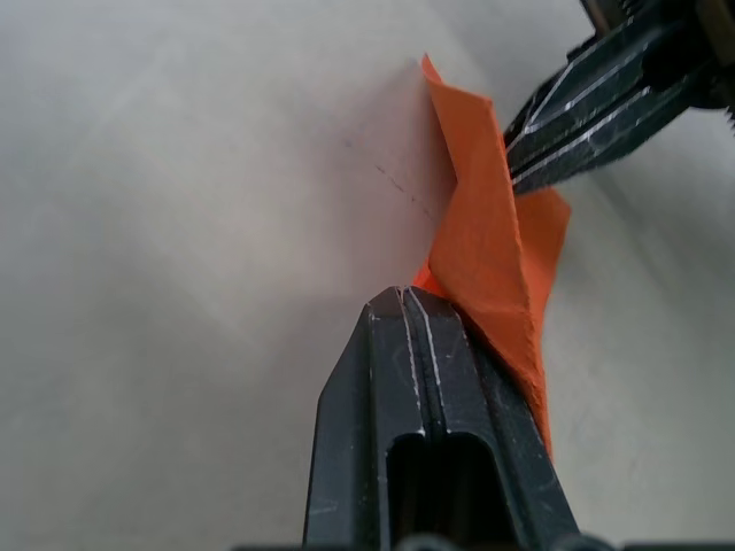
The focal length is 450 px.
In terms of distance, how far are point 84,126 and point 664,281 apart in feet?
0.615

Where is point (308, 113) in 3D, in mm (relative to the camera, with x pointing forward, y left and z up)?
(116, 16, 41)

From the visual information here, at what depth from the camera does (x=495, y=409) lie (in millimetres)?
61

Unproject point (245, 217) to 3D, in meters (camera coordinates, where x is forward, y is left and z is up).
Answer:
(0.099, 0.027, 0.012)

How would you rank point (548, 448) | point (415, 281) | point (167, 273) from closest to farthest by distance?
point (548, 448), point (167, 273), point (415, 281)

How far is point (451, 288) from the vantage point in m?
0.095

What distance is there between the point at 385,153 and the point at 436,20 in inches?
2.40

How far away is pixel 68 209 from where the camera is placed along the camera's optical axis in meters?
0.084

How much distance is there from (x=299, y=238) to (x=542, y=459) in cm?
6.8

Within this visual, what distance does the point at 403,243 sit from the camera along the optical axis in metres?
0.118

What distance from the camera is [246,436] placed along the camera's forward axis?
8.4cm

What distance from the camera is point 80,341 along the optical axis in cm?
7.9

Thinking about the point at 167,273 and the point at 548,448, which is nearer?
the point at 548,448

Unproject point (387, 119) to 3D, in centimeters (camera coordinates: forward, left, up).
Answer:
(12.9, -0.5, 4.3)

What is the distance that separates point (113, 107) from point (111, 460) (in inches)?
2.71

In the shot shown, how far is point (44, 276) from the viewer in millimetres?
79

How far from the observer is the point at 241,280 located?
0.308ft

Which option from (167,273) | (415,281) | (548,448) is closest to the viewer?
(548,448)

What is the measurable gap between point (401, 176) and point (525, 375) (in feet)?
0.244

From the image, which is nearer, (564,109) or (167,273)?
(167,273)

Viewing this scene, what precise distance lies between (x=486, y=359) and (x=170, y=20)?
0.103 metres

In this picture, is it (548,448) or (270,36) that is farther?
(270,36)

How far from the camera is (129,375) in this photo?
0.263ft
